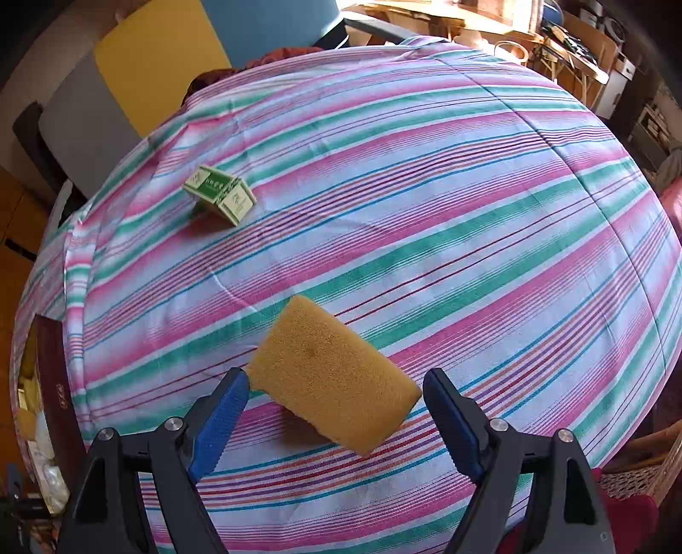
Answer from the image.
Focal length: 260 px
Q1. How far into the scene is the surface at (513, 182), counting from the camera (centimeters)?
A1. 17.9 centimeters.

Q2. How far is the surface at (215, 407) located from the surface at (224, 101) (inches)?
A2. 14.5 inches.

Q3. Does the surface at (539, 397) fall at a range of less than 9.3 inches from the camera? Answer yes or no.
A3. Yes.

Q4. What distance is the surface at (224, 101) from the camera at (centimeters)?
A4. 25.8 centimeters.

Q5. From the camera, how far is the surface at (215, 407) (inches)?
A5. 3.2 inches.

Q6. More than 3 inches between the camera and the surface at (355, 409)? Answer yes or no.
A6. Yes.

